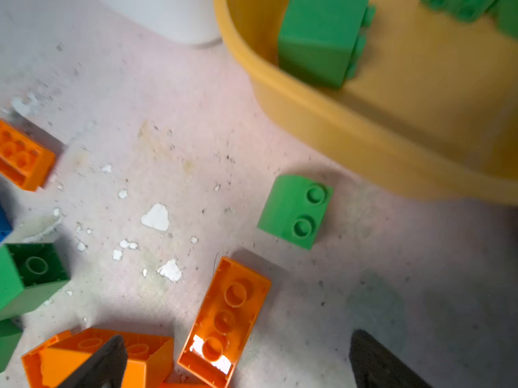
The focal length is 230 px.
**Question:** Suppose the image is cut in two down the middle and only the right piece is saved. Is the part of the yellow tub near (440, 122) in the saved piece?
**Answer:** Yes.

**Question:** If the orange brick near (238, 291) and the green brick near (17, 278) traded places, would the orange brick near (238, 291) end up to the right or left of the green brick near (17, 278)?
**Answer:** Left.

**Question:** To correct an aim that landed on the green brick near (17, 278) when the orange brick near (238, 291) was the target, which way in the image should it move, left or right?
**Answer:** Right.

